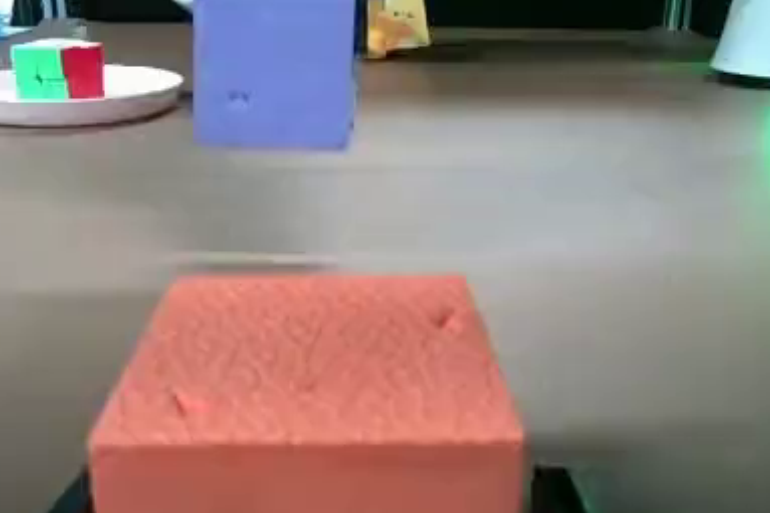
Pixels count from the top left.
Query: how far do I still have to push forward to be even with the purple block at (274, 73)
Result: Around 5 inches.
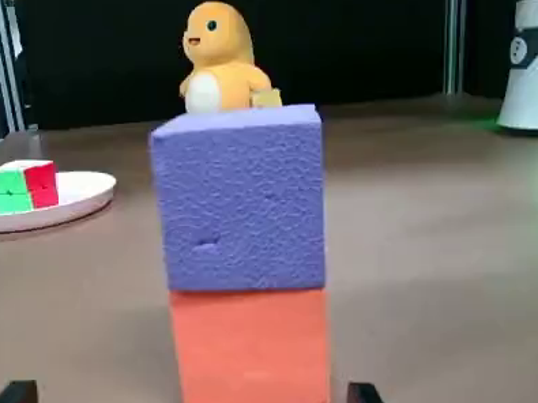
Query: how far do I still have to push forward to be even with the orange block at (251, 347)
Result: Around 2 inches.
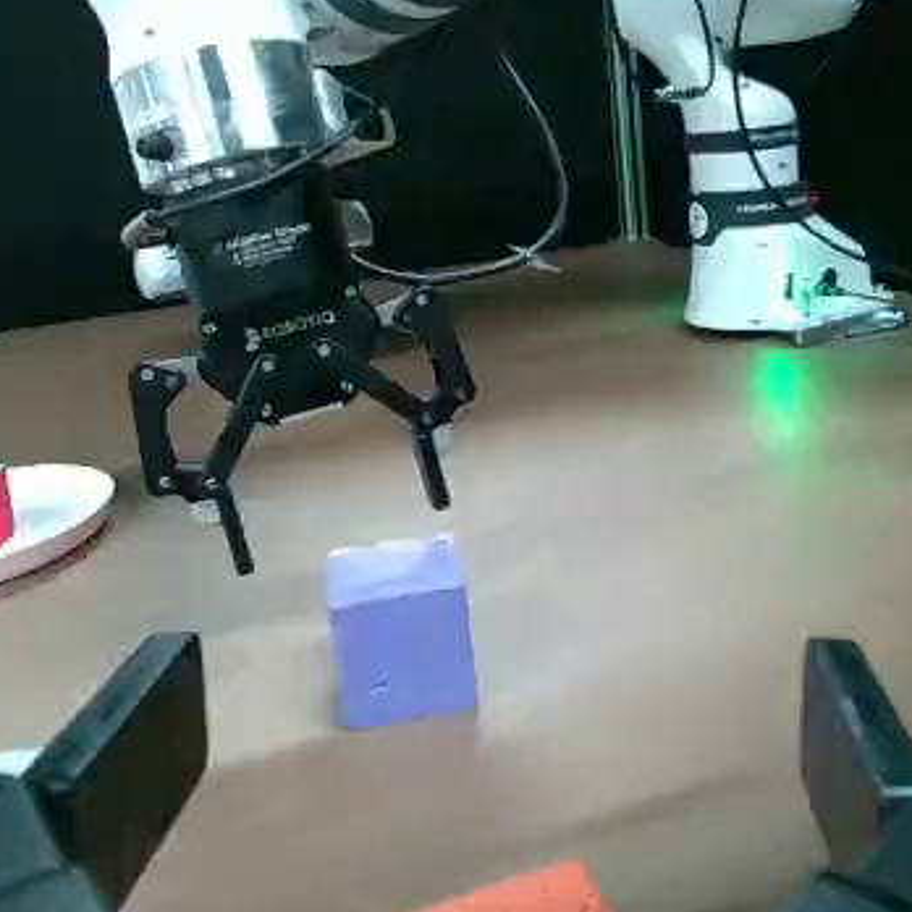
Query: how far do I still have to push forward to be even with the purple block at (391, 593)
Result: Around 11 inches.
